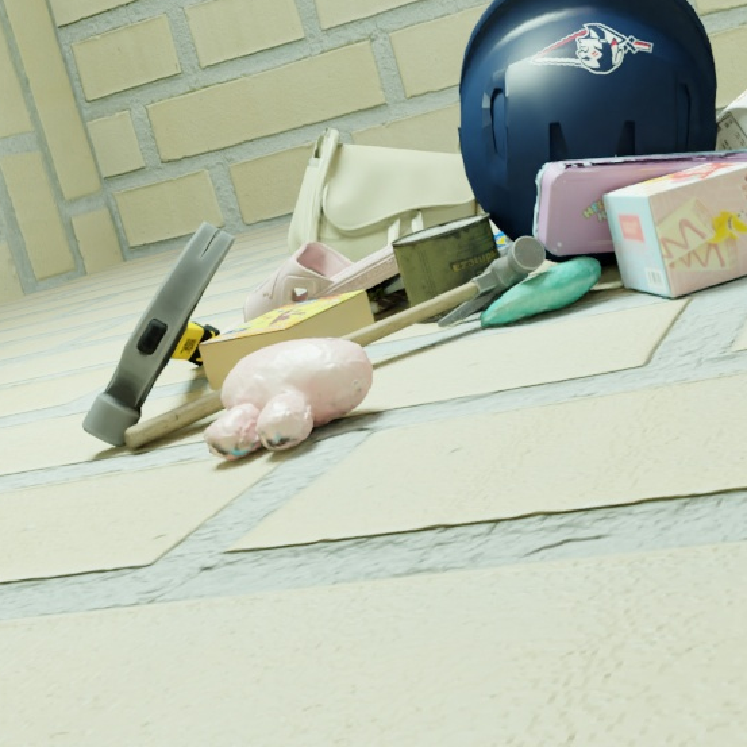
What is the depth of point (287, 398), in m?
0.742
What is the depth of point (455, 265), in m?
1.048
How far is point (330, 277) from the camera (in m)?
1.155
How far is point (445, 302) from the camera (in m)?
0.905
